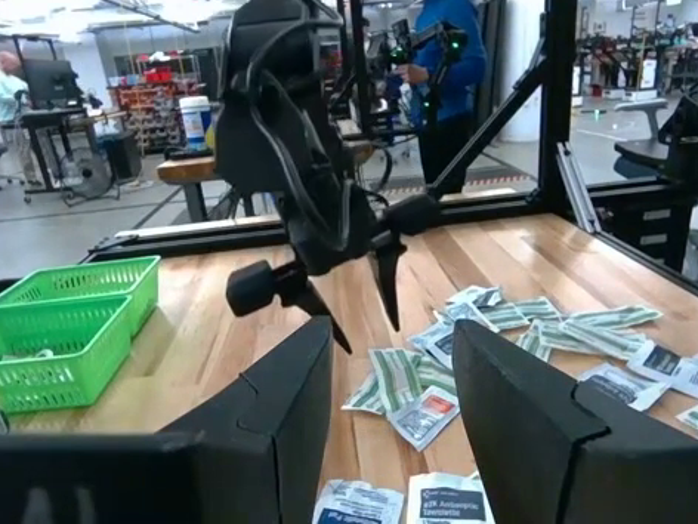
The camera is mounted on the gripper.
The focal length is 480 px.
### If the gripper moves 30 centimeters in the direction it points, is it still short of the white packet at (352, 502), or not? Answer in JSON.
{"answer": false}

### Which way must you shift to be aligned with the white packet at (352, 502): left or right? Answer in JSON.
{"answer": "left"}

